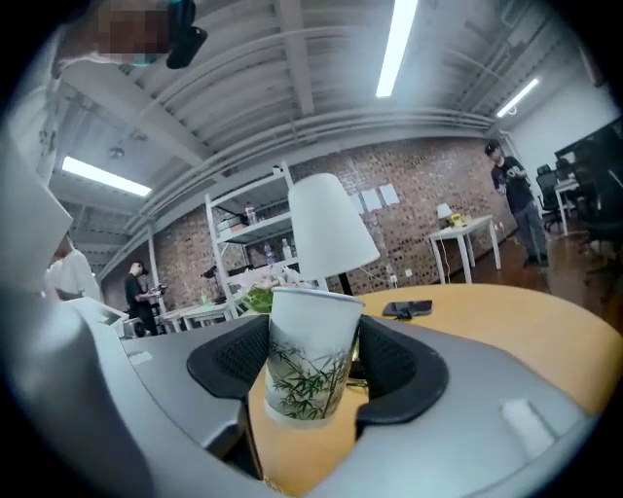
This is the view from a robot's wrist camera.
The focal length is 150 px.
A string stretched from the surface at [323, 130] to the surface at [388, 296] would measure 7.0 feet.
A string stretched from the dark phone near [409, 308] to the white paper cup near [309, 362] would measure 1.4 feet.
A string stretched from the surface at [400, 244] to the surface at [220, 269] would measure 7.1 feet.
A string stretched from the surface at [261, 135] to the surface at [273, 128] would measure 0.5 feet.
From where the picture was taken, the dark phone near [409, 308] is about 1.2 feet away.
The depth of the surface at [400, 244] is 5.9 feet.
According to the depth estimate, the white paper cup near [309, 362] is 0.2 feet from the camera.
